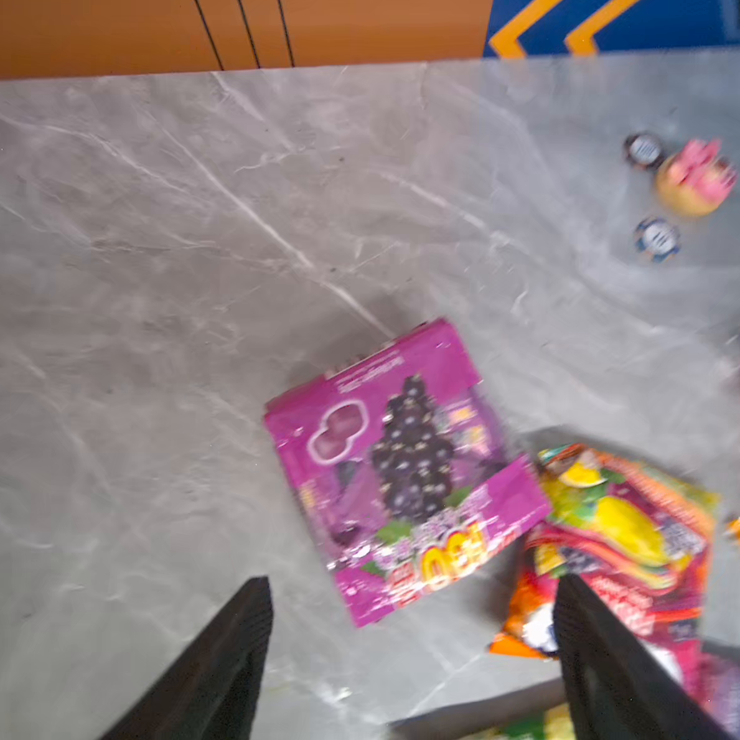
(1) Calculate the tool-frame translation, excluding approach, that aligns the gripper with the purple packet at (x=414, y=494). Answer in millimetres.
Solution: You'd move 2 millimetres right and 87 millimetres down.
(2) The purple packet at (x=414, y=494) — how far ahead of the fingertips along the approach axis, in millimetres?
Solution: I'd say 125 millimetres.
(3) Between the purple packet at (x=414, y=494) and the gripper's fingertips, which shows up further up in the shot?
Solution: In the shot, the purple packet at (x=414, y=494) appears further up.
